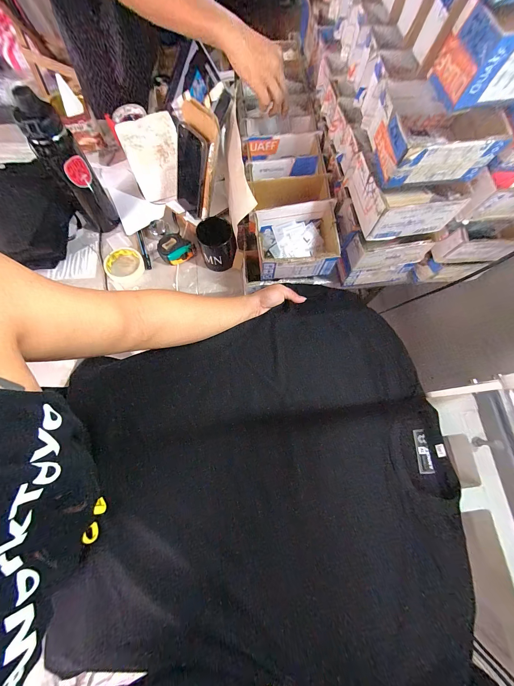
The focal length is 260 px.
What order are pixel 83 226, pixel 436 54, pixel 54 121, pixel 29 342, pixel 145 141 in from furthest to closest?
pixel 83 226
pixel 145 141
pixel 54 121
pixel 436 54
pixel 29 342

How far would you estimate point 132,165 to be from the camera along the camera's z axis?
0.65 m

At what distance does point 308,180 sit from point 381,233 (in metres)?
0.20

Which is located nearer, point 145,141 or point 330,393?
point 330,393

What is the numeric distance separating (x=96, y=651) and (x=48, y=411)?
1.216 feet

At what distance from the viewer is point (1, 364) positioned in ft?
0.62

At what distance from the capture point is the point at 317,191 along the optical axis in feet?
1.90

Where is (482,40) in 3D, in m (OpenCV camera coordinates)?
(0.259, -0.348, 0.297)

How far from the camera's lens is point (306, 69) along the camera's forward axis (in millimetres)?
626

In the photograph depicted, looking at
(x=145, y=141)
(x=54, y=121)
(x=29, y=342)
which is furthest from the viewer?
(x=145, y=141)

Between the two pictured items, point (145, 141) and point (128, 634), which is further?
point (145, 141)

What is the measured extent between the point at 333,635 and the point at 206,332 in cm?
48.2

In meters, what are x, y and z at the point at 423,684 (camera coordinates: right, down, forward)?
(0.232, 0.475, 0.359)

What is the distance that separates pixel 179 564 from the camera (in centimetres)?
38.5

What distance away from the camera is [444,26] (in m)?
0.32

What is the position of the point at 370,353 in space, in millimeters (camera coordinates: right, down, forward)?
(212, 20, 482)

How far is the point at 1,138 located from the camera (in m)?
0.80

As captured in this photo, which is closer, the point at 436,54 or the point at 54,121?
the point at 436,54

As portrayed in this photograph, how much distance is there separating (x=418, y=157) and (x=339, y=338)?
29.4cm

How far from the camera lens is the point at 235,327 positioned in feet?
1.61

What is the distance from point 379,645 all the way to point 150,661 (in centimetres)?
31.8

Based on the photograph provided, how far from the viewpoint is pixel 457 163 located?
391 millimetres

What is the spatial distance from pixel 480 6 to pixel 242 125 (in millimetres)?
453
